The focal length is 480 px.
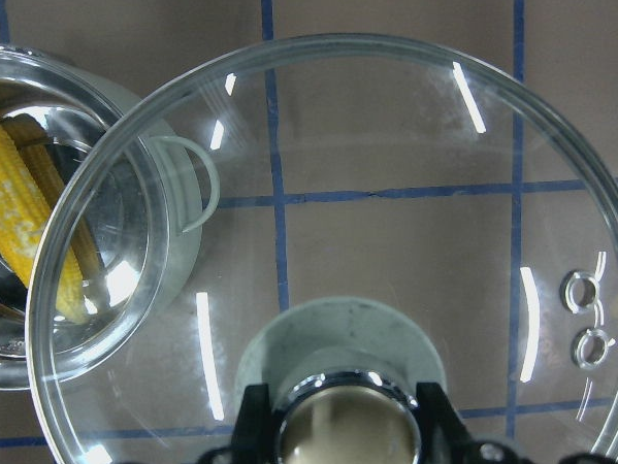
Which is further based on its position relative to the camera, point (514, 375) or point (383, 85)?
point (514, 375)

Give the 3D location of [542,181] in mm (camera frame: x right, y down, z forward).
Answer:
(232, -50, 473)

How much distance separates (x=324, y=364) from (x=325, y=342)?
11 millimetres

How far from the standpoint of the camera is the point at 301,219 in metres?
0.469

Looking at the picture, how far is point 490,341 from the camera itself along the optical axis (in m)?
0.495

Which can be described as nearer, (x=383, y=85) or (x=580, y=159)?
(x=580, y=159)

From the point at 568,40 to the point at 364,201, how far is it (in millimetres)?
247

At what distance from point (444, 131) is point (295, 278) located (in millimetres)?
205

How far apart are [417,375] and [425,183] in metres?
0.337

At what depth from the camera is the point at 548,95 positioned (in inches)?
18.13

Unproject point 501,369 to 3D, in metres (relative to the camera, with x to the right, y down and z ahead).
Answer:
(0.203, 0.145, 0.500)

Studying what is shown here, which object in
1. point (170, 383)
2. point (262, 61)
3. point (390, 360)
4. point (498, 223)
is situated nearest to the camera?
point (390, 360)

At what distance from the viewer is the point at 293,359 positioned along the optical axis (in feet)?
0.499

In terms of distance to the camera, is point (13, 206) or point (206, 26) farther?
point (206, 26)

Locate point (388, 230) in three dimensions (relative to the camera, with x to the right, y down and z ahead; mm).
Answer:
(79, -2, 474)

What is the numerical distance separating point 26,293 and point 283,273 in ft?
0.758

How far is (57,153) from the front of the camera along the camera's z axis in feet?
1.354

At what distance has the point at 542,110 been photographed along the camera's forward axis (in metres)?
0.179

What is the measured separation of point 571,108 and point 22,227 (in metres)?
0.503

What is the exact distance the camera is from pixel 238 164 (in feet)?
1.503

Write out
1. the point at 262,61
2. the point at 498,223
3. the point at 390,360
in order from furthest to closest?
the point at 498,223 > the point at 262,61 > the point at 390,360

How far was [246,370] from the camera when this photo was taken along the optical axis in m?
0.158

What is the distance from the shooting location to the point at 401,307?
0.486 metres
